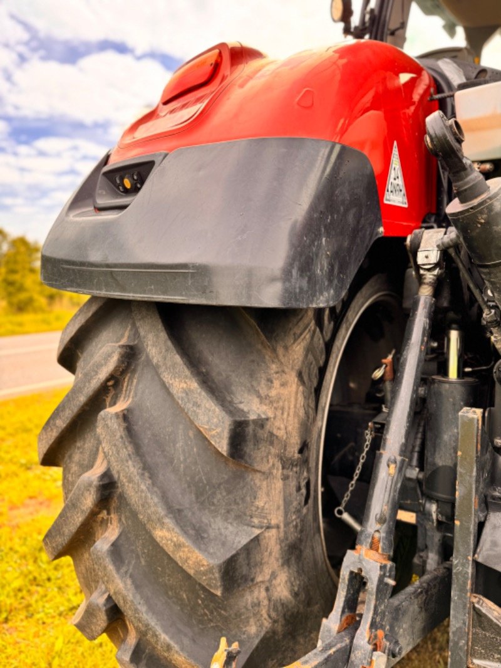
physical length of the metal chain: 0.23 m.
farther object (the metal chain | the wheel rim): The wheel rim.
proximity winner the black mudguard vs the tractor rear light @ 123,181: The black mudguard.
